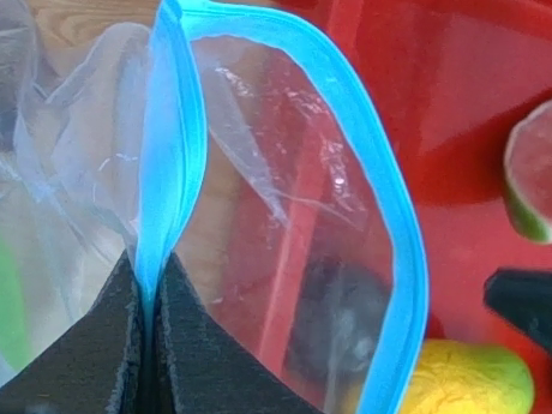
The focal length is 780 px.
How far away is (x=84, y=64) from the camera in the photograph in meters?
0.328

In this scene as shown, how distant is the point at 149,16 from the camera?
352mm

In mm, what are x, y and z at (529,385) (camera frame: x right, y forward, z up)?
(122, 411, -87)

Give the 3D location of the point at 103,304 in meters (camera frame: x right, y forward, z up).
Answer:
(-0.026, 0.113, -0.014)

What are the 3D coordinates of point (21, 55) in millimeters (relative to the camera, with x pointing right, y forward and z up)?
(-109, 318, 65)

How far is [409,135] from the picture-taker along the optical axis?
1.411ft

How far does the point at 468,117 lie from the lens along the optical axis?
447 mm

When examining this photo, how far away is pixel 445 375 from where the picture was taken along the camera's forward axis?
1.268 feet

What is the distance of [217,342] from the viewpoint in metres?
0.100

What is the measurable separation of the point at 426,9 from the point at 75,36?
0.190 meters

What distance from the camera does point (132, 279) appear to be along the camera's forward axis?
126 millimetres

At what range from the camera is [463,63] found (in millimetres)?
439

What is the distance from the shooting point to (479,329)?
0.475m
